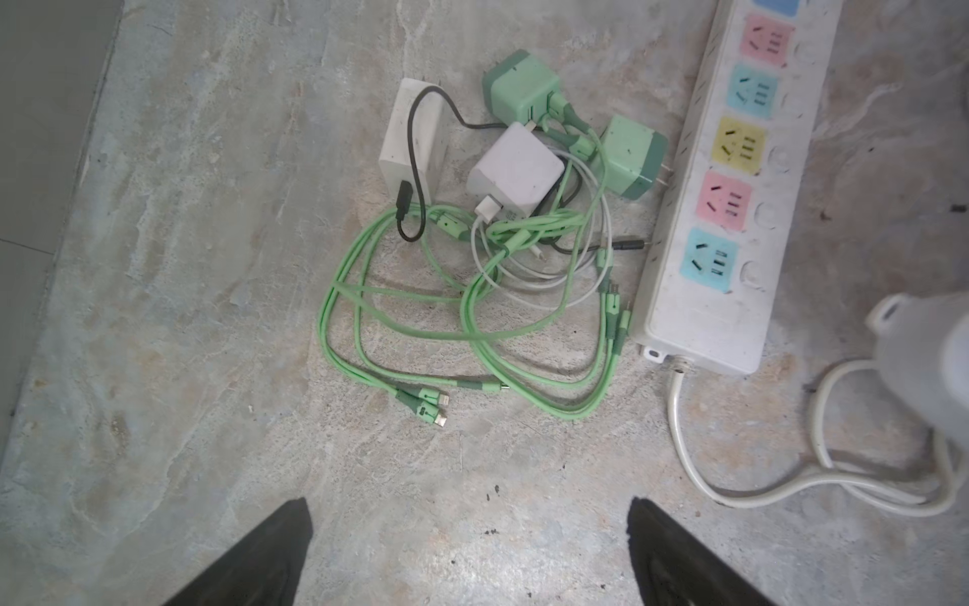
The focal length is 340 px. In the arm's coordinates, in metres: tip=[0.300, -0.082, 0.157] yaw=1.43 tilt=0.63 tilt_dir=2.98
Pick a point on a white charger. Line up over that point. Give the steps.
White charger: pixel (516, 170)
Going straight down, the gripper lands at: (463, 434)
Gap right in the image ≈ 0.038 m
Gap up in the image ≈ 0.169 m
Image right, in the arm's axes = (cos(yaw), sin(yaw)) = (cos(1.43), sin(1.43)) = (0.140, 0.990)
Image up, in the arm's axes = (-sin(yaw), cos(yaw)) = (-0.990, 0.140)
Move = gap right × image right + gap up × image up = 0.038 × (0.140, 0.990) + 0.169 × (-0.990, 0.140) = (-0.162, 0.061) m
Target = tip + move = (0.300, -0.082) + (-0.162, 0.061) = (0.138, -0.021) m
Length of the move = √((-0.162)² + 0.061²) = 0.173 m
Lined up before the move (within 0.02 m)? 0.173 ≥ 0.02, so no
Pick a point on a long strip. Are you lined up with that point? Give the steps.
Long strip: pixel (735, 183)
Going straight down, the gripper lands at: (463, 434)
Gap right in the image ≈ 0.192 m
Gap up in the image ≈ 0.162 m
Image right, in the arm's axes = (cos(yaw), sin(yaw)) = (cos(1.43), sin(1.43)) = (0.140, 0.990)
Image up, in the arm's axes = (-sin(yaw), cos(yaw)) = (-0.990, 0.140)
Move = gap right × image right + gap up × image up = 0.192 × (0.140, 0.990) + 0.162 × (-0.990, 0.140) = (-0.133, 0.213) m
Target = tip + move = (0.300, -0.082) + (-0.133, 0.213) = (0.167, 0.131) m
Length of the move = √((-0.133)² + 0.213²) = 0.251 m
Lined up (within 0.02 m)? 0.251 ≥ 0.02, so no
